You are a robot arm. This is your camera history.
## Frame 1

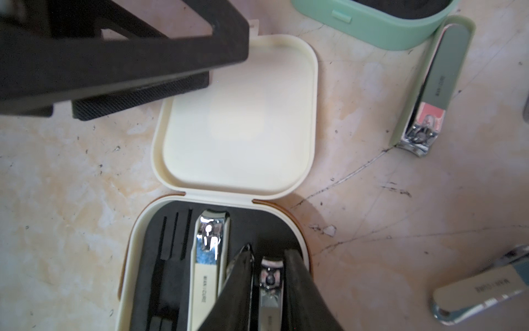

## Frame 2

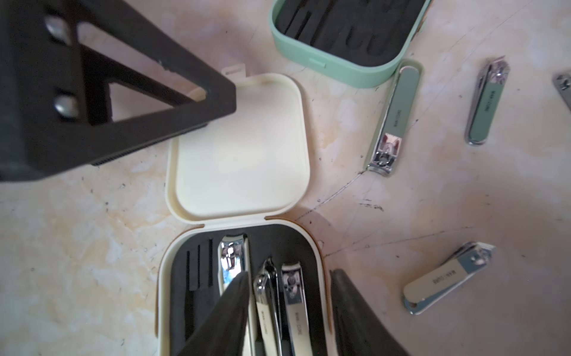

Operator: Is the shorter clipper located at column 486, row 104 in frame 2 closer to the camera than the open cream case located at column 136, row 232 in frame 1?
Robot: No.
